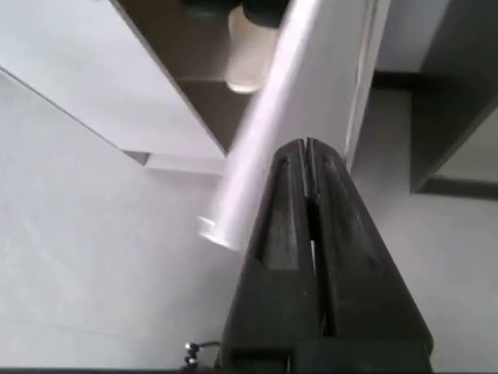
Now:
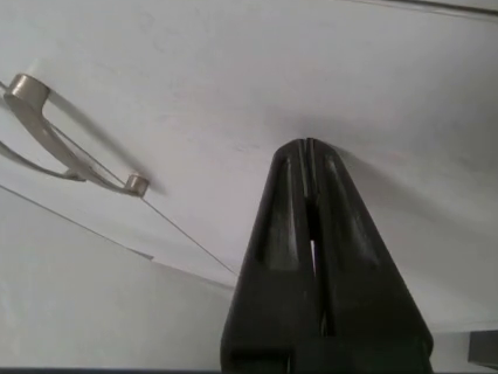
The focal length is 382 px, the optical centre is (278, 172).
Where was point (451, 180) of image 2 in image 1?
out of view
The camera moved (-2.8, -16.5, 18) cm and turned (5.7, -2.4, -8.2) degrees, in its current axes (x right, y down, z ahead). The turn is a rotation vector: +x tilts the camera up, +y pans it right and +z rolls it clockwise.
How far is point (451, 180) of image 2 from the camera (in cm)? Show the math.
Match in image 1: out of view, so can't triangulate
Depth by eye ≈ 15.6 cm
